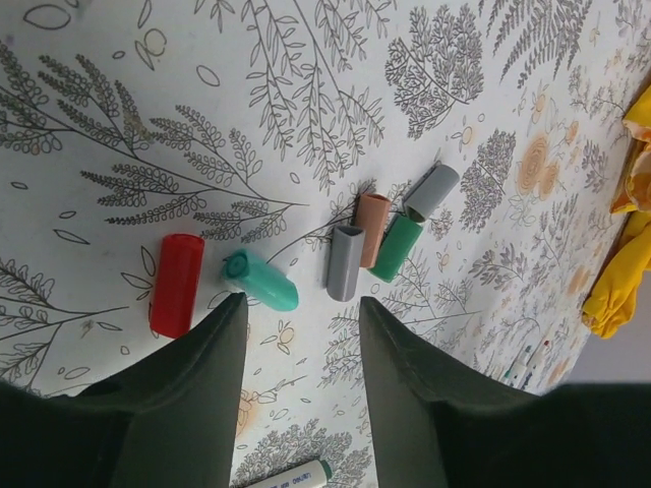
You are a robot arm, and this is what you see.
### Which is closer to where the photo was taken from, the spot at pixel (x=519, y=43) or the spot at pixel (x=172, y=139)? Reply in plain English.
The spot at pixel (x=172, y=139), by the look of it.

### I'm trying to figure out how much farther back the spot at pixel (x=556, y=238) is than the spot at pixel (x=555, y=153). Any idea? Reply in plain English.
Just about 3.0 in.

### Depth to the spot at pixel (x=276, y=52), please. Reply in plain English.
I'd estimate 5.2 in.

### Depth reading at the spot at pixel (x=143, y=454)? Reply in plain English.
Around 2.1 in.

